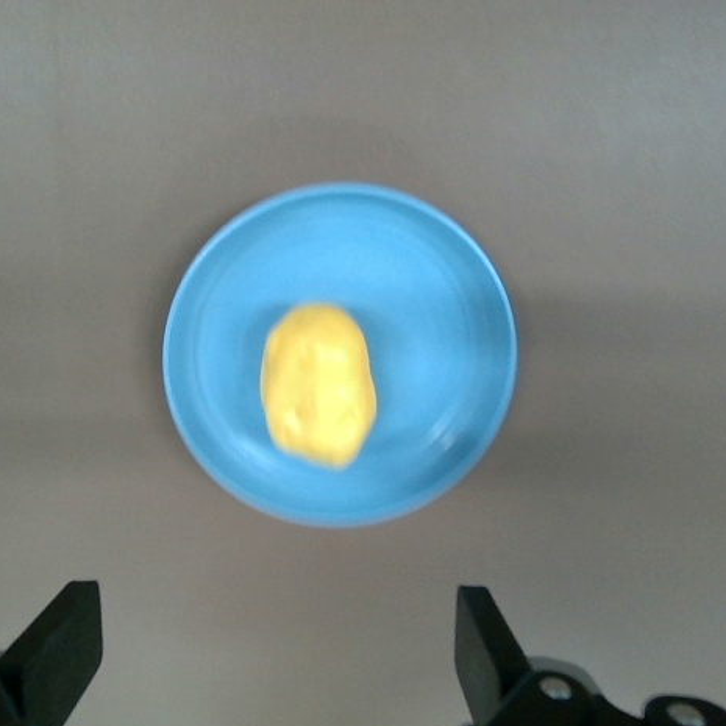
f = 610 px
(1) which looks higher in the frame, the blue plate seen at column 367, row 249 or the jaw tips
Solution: In the frame, the blue plate seen at column 367, row 249 appears higher than the jaw tips.
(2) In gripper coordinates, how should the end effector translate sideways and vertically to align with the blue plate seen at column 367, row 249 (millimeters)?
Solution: In the gripper frame, pointing the fingers straight at the blue plate seen at column 367, row 249 calls for a shift of 36 millimeters to the right and 110 millimeters up.
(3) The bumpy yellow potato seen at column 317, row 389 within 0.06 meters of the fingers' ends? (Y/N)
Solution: N.
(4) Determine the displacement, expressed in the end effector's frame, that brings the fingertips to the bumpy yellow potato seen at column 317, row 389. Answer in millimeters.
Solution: Move the gripper 9 millimeters to the right, 36 millimeters up and 149 millimeters forward.
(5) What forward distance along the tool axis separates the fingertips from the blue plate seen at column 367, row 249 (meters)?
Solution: 0.180 meters along the approach axis.
